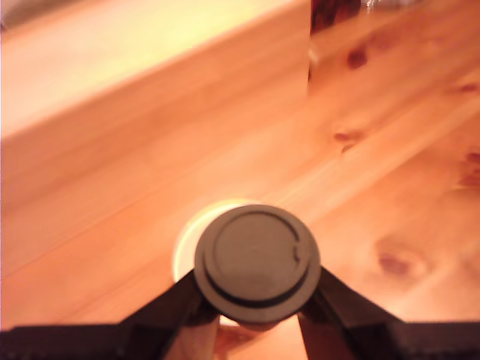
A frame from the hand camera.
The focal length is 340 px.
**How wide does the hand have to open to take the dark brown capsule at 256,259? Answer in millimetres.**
Probably around 33 millimetres.

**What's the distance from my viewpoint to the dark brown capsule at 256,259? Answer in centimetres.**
Estimated at 9.0 centimetres.

